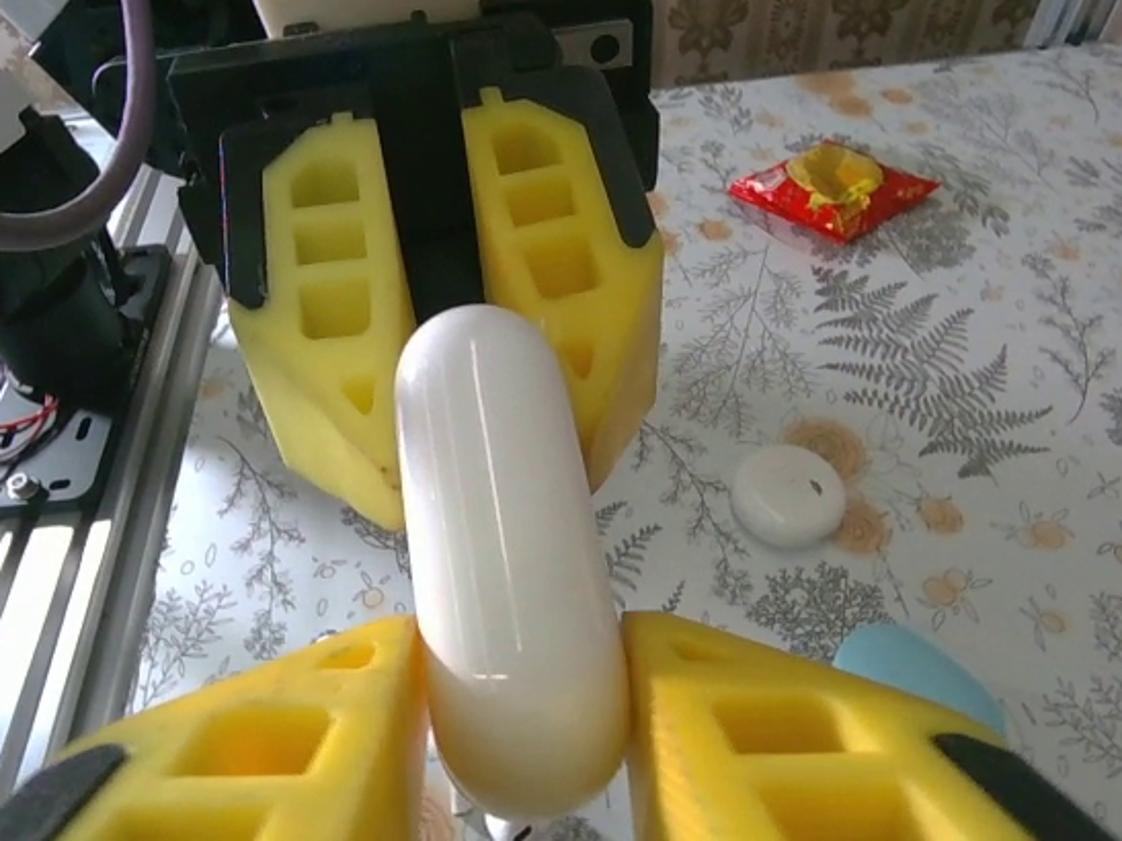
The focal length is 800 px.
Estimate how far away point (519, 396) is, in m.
0.092
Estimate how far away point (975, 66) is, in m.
0.628
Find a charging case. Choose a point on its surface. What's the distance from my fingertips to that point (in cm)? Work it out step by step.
Where the fingertips would meet: pixel (524, 653), depth ~ 9.3 cm
Charging case: pixel (499, 575), depth ~ 8.1 cm
Ahead = object depth - fingertip depth = 8.1 - 9.3 = -1.2 cm
Right of the fingertips ~ -0.3 cm
Down from the fingertips ~ -1.3 cm
Straight-line distance = sqrt(ahead**2 + right**2 + down**2) = sqrt((-1.2)**2 + (-0.3)**2 + (-1.3)**2) = 1.8 cm
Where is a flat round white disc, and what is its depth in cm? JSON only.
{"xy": [788, 495], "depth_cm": 35.0}
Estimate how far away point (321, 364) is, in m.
0.111
